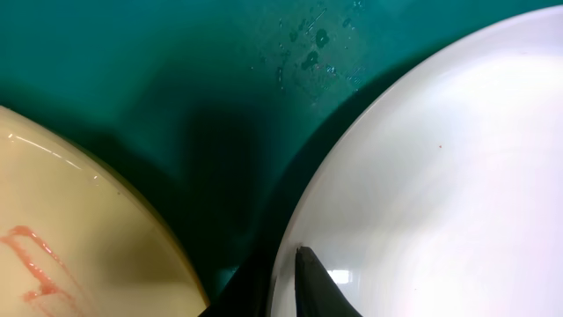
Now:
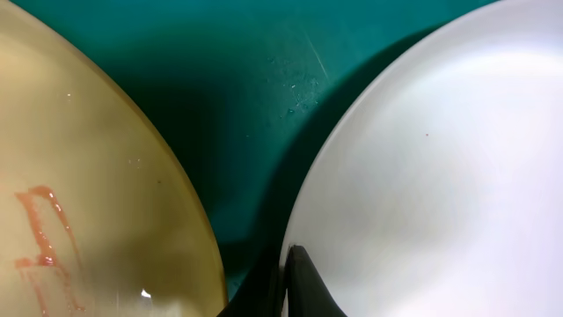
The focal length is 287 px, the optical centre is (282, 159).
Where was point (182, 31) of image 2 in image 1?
[91, 41]
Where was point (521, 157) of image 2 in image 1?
[503, 56]
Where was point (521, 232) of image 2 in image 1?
[526, 140]
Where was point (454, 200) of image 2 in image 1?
[434, 127]
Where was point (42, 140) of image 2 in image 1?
[1, 184]
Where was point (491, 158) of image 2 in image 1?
[466, 69]
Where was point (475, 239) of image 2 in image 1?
[472, 163]
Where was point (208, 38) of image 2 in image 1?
[117, 39]
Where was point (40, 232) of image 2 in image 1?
[33, 266]
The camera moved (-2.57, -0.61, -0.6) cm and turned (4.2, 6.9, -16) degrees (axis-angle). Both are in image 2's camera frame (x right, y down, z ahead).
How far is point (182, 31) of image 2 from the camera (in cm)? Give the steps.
In image 1: (91, 41)
Lens distortion: small
Corrected for the turn = (91, 41) rotated by (-4.2, -6.9, 16) degrees = (86, 1)
Parallax in x = 86 - 182 = -96 px
Pixels from centre = 86 - 282 = -196 px
Depth = (focal length * move right - pixels from centre * move ahead) / parallax = (287 * (-2.57) - (-196) * (-0.6)) / (-96) = (-737.59 - 117.6) / (-96) = -855.19 / (-96) = 8.9 cm
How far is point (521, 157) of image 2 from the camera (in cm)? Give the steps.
In image 1: (503, 56)
Lens distortion: small
Corrected for the turn = (503, 56) rotated by (-4.2, -6.9, 16) degrees = (465, 140)
Parallax in x = 465 - 521 = -56 px
Pixels from centre = 465 - 282 = 183 px
Depth = (focal length * move right - pixels from centre * move ahead) / parallax = (287 * (-2.57) - 183 * (-0.6)) / (-56) = (-737.59 - (-109.8)) / (-56) = -627.79 / (-56) = 11.2 cm
